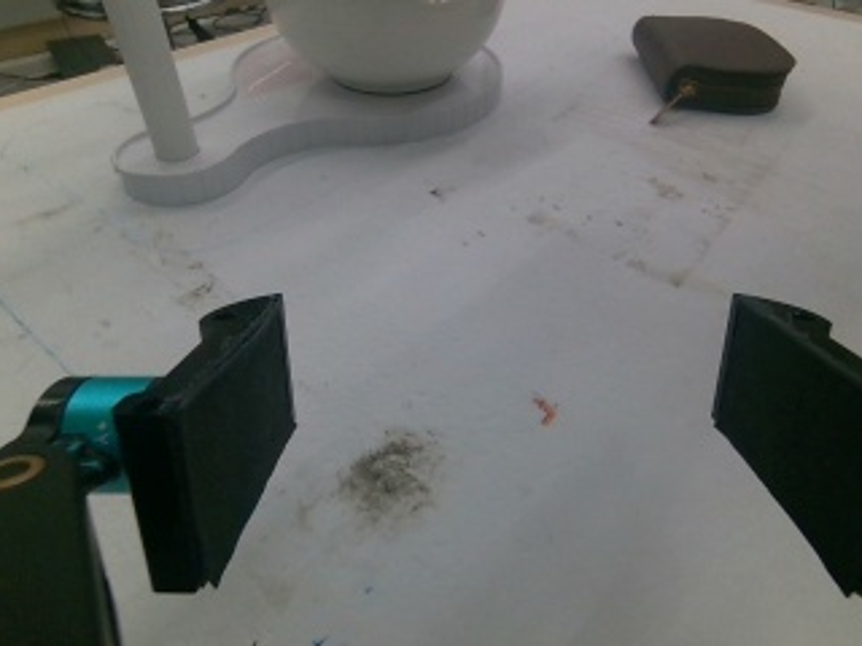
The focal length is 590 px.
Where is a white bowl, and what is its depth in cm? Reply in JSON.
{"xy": [391, 47], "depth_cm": 29.9}
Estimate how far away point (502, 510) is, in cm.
16.3
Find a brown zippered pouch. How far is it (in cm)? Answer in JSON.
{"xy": [715, 65], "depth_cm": 35.1}
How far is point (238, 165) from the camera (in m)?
0.286
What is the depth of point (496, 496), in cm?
16.6
